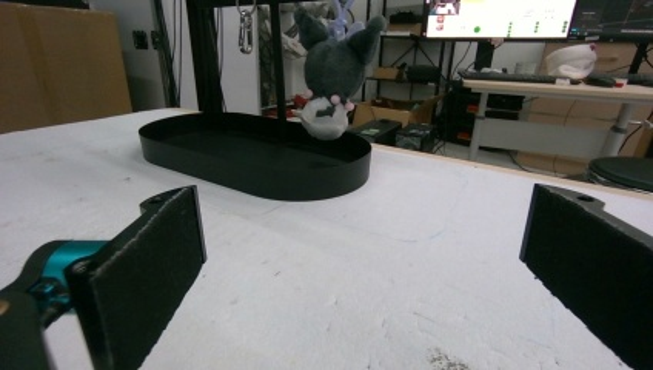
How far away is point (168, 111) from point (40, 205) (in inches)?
16.07

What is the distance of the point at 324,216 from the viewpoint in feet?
0.901

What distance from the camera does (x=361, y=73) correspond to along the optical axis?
33.8cm

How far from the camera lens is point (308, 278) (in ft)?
0.666

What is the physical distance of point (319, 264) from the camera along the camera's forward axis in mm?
216

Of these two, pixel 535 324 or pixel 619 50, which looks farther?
pixel 619 50

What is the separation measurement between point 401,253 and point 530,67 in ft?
5.356

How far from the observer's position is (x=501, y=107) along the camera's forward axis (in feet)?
6.733

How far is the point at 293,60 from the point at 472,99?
152.4 centimetres

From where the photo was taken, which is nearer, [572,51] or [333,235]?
[333,235]

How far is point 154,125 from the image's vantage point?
437 millimetres

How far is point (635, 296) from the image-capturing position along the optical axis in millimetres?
61

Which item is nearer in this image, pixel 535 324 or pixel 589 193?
pixel 535 324

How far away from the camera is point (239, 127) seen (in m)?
0.489

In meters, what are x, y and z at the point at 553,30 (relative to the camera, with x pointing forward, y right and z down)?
(1.390, 0.951, -0.646)

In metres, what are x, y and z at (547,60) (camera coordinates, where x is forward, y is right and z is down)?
(1.492, 0.992, -0.555)

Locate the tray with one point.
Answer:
(254, 159)

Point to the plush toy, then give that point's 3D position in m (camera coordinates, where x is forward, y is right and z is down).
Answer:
(331, 70), at (0.327, 0.005, -0.111)

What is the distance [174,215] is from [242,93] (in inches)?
101.89
